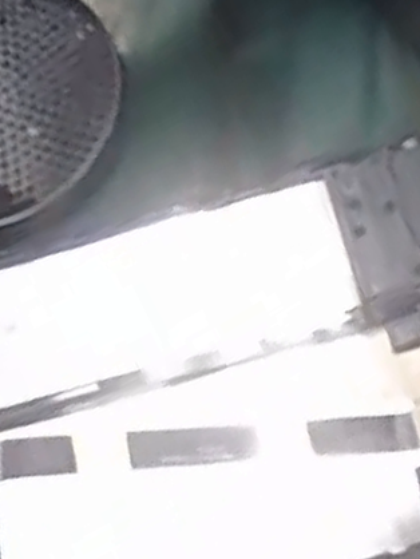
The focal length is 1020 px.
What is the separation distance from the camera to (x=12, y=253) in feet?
1.28

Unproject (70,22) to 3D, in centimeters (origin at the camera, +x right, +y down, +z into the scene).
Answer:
(-5.8, -10.8, 42.6)

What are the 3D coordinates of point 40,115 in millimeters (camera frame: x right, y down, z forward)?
(-68, -67, 417)

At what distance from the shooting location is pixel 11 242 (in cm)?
39.3

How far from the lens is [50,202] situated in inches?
15.87

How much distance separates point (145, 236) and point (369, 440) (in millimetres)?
112

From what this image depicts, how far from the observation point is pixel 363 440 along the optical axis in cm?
33.7

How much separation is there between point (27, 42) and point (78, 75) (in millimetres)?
28

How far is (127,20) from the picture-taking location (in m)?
0.42

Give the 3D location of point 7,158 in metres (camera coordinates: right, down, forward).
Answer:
(-0.081, -0.049, 0.414)

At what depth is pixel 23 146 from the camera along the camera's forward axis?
0.41 m

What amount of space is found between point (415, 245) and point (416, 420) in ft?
0.20

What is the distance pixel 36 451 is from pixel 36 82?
15.3 centimetres

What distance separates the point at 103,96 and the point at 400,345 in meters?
0.16

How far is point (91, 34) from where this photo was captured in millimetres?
423

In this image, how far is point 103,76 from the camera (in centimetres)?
41.6

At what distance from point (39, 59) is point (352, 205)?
0.494 feet

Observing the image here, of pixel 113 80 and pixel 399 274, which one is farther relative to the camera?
pixel 113 80

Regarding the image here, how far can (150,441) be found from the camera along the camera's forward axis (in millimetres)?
355
